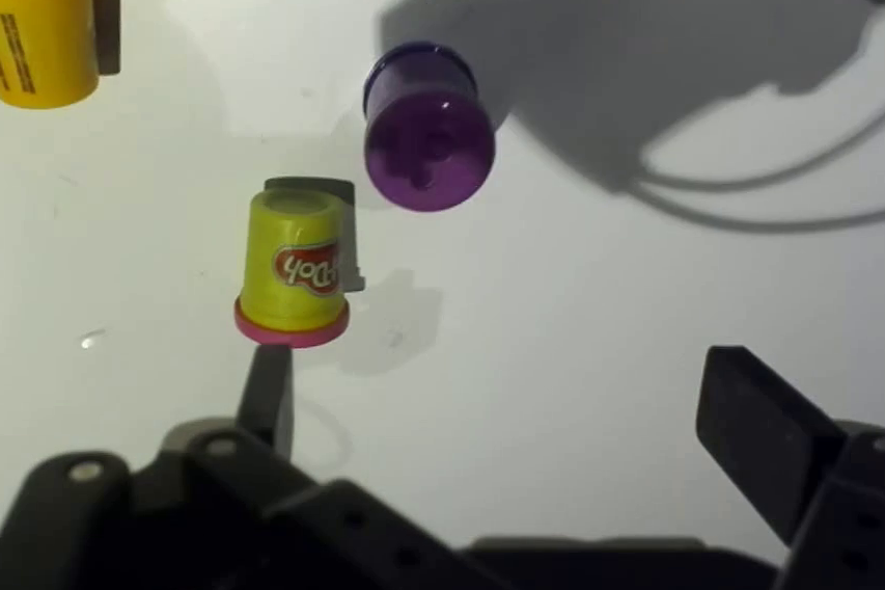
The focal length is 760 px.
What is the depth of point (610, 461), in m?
0.429
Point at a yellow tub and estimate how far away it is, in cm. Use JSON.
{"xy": [30, 27], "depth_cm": 24.8}
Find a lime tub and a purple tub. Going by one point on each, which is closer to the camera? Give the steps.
Lime tub: at (293, 268), depth ≈ 29.3 cm
Purple tub: at (427, 133), depth ≈ 25.3 cm
Comparison: 25.3 < 29.3
Closer to the camera: purple tub
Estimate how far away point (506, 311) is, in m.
0.369
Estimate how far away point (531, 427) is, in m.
0.414
